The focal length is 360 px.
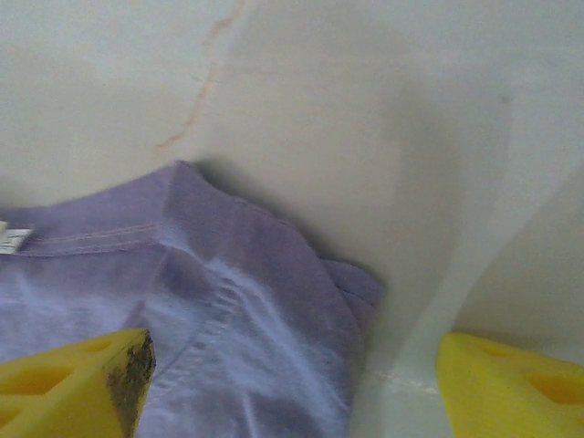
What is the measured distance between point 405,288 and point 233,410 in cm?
6.7

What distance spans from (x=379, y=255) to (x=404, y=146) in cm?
2.8

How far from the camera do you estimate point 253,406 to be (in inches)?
4.31

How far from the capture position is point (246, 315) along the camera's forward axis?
0.104m

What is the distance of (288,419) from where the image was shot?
0.348 feet

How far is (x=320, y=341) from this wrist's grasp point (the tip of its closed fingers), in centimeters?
0.7

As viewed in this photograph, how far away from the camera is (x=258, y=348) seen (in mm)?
104

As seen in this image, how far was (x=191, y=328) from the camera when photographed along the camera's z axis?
4.31 inches

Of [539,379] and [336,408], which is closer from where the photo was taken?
[539,379]

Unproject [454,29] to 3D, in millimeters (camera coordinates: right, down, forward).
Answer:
(35, -41, 76)

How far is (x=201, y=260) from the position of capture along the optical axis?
10.2 cm

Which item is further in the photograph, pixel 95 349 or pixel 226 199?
pixel 226 199

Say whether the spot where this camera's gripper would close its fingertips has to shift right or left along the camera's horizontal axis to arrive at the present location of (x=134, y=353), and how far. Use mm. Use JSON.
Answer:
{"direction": "left", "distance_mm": 39}

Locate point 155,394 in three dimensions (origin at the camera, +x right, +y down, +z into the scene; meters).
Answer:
(-0.045, 0.059, 0.119)

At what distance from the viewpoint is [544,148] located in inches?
2.97

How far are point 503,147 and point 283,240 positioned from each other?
0.057 meters

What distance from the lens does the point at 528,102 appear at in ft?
0.244

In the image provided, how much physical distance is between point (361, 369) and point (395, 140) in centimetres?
6.4

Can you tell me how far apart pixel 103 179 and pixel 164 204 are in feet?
0.102

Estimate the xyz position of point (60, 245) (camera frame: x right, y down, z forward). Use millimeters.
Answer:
(-80, 9, 123)

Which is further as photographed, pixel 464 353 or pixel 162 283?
pixel 162 283

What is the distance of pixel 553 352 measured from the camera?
84 mm

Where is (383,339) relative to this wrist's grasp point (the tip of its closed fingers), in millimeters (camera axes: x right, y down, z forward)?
(24, 0, 4)

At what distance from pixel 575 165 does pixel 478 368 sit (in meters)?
0.047

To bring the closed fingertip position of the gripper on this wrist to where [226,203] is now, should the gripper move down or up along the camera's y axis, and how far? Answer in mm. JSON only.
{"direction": "up", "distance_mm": 38}
